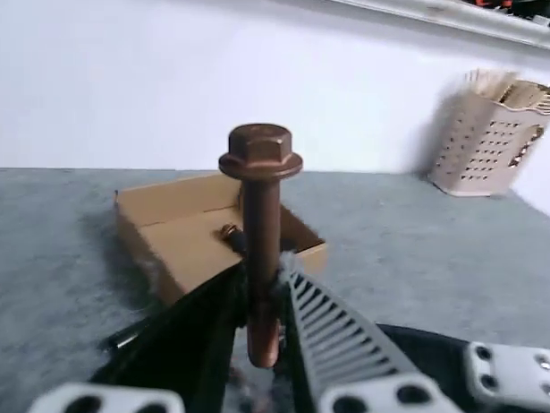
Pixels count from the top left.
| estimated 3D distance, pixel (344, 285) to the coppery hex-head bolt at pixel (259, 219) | 33.3 centimeters |
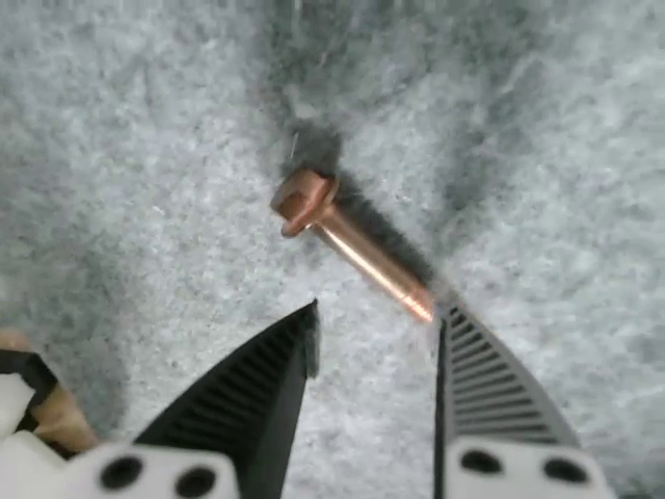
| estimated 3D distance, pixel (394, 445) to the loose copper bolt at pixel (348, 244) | 8.5 centimeters |
